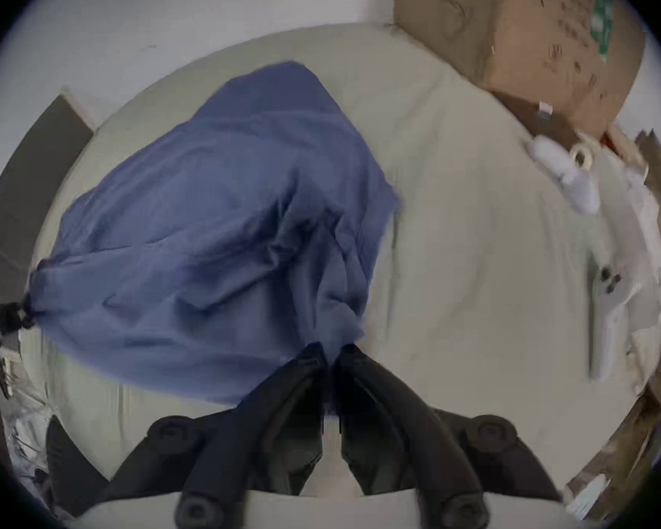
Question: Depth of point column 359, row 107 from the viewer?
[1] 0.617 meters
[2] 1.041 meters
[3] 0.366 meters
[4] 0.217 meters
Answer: 4

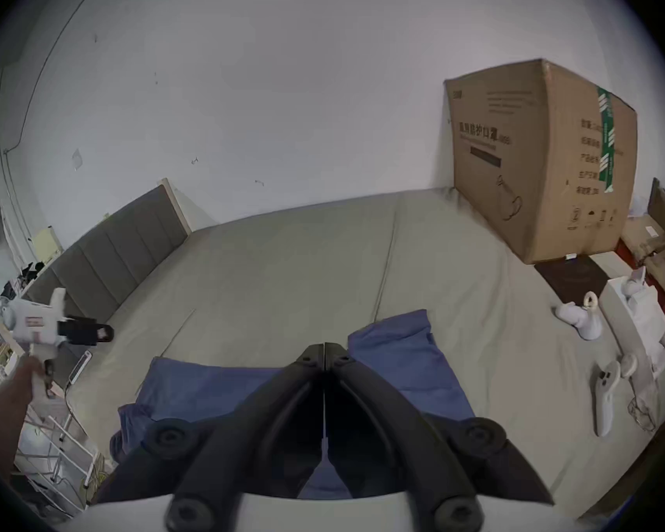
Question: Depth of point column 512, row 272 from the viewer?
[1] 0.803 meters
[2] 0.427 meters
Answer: 2

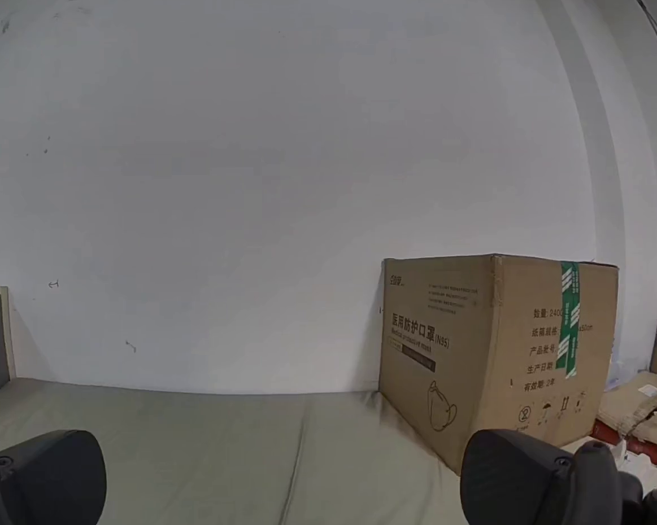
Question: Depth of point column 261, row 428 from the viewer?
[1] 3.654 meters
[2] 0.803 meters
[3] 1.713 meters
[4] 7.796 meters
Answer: 2

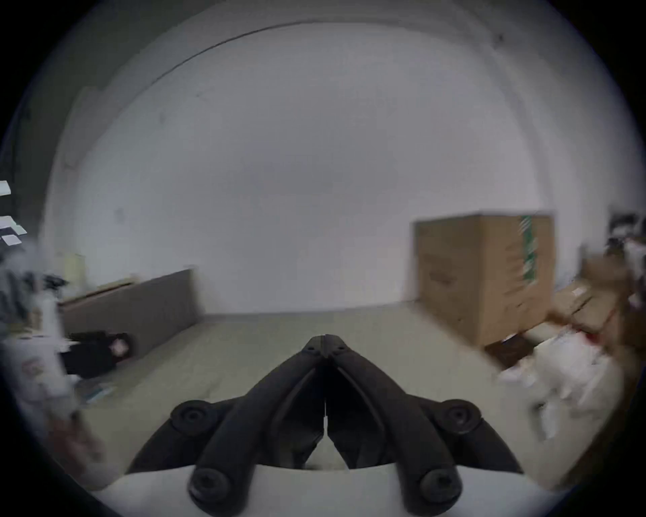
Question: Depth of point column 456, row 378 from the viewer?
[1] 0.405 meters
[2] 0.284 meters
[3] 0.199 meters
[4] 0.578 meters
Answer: 1

